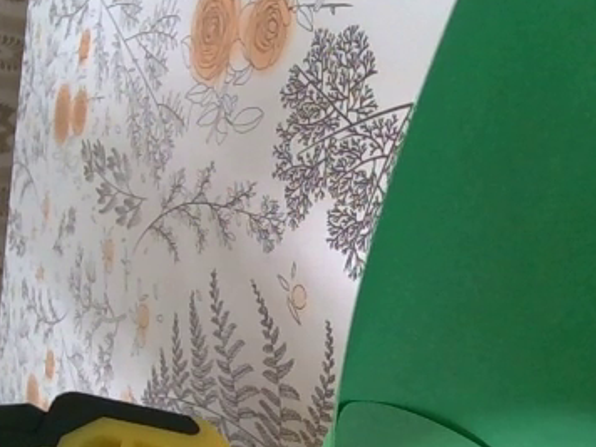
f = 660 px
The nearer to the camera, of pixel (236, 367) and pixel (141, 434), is pixel (141, 434).
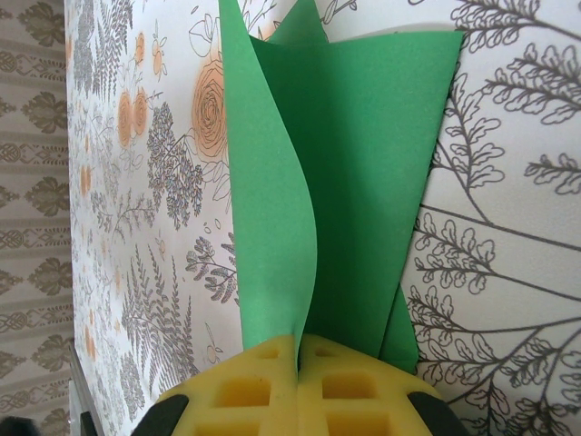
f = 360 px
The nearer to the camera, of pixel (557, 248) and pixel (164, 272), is pixel (557, 248).
